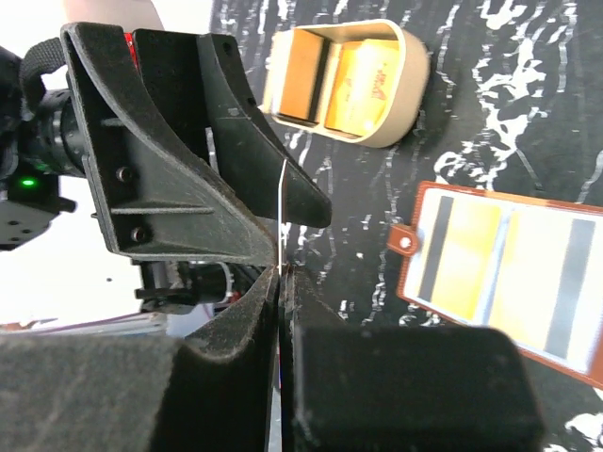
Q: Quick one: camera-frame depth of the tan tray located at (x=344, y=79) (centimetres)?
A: It's about 37 cm away.
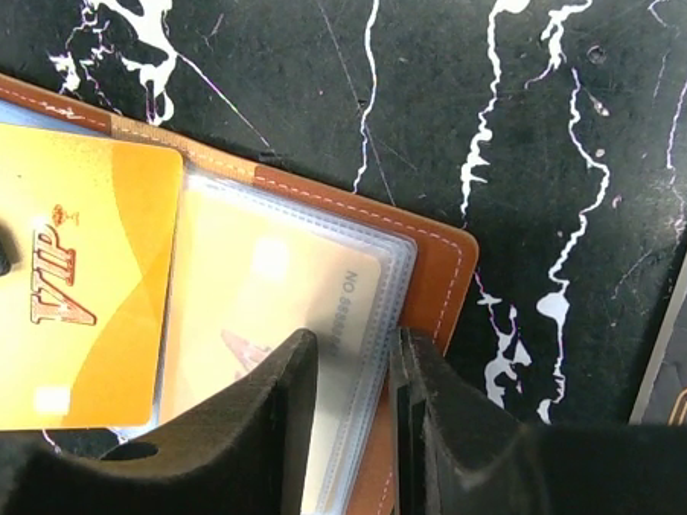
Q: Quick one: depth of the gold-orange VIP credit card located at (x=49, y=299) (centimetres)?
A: It's about 16 cm away.
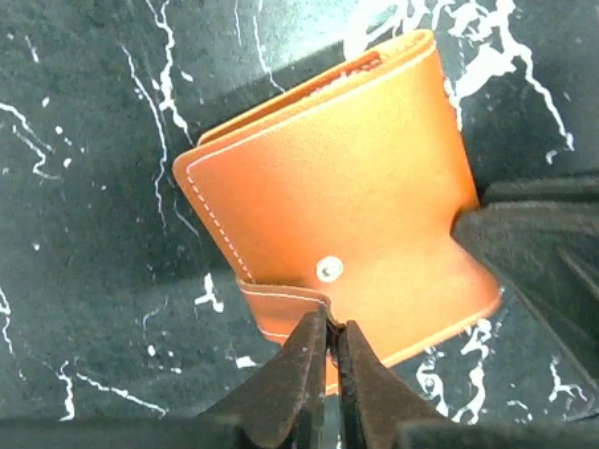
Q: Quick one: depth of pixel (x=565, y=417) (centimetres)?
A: It's about 25 cm away.
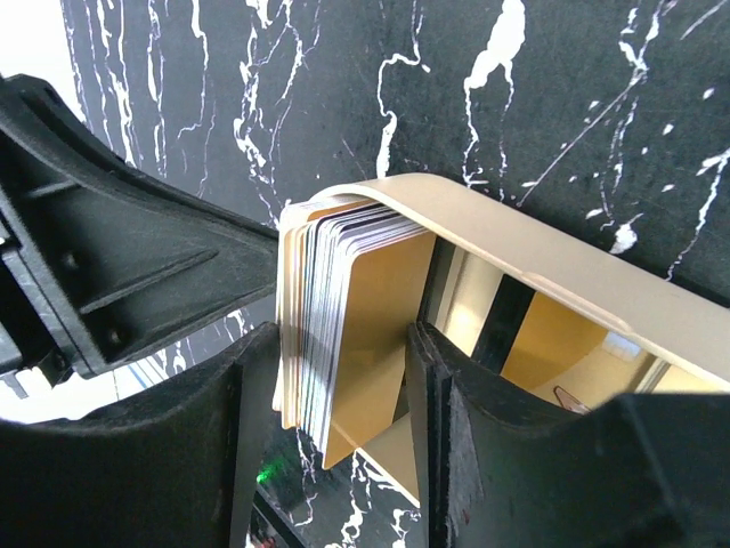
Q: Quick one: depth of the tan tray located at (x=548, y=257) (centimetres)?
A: It's about 11 cm away.
